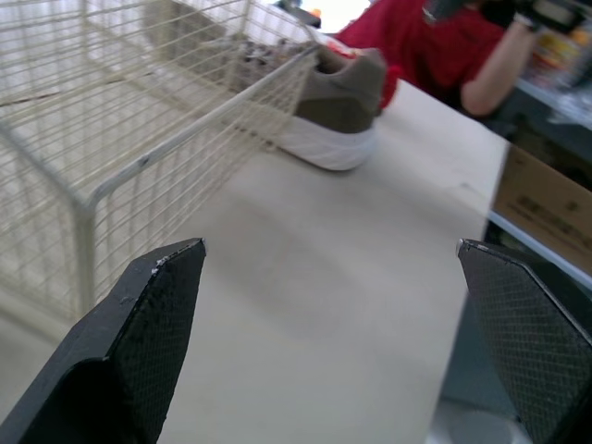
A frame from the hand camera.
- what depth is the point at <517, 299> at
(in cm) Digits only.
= 7.5
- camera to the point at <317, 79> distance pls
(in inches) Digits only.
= 12.5
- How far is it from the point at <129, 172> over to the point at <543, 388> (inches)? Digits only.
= 5.2
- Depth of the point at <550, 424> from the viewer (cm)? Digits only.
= 6.4
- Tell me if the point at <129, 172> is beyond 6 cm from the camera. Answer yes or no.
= yes
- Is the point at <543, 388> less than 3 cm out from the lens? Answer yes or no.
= no
